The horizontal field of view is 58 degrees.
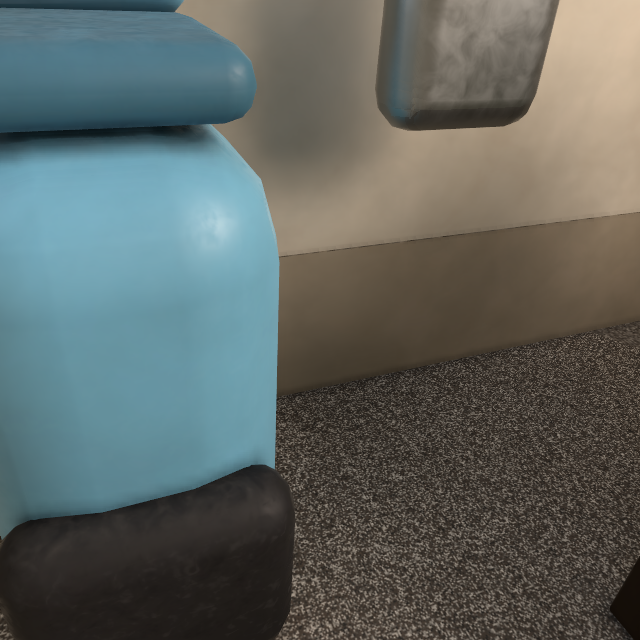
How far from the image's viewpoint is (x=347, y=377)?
6.920 ft

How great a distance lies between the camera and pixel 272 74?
1446 mm

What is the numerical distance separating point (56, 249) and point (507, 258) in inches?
66.56

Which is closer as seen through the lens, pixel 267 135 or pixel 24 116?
pixel 24 116

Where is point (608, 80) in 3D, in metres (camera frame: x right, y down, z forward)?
(0.926, -0.769, 1.844)

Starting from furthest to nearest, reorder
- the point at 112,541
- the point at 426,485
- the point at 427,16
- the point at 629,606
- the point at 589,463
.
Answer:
the point at 589,463, the point at 426,485, the point at 629,606, the point at 427,16, the point at 112,541

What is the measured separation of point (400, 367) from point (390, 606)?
3.113 ft

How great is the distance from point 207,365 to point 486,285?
145.4cm

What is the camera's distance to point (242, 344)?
95.0 centimetres

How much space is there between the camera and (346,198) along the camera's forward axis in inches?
67.55

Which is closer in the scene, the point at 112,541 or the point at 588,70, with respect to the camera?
the point at 112,541

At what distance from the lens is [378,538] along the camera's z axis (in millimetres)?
1565

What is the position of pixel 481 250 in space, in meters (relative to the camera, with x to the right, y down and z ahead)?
(0.569, -0.245, 2.022)

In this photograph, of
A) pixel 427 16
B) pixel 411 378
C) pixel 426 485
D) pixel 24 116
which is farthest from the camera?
pixel 411 378

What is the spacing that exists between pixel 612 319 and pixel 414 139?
4.648ft

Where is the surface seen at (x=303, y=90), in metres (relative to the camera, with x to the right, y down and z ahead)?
(-0.043, -0.598, 1.496)

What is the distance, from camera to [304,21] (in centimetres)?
140.8

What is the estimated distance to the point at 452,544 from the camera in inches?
61.54

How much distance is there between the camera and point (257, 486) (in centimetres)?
106.9

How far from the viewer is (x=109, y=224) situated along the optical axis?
78.3 cm

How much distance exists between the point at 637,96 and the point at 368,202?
101.0cm

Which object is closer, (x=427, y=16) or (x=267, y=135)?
(x=427, y=16)

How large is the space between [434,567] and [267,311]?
0.918m
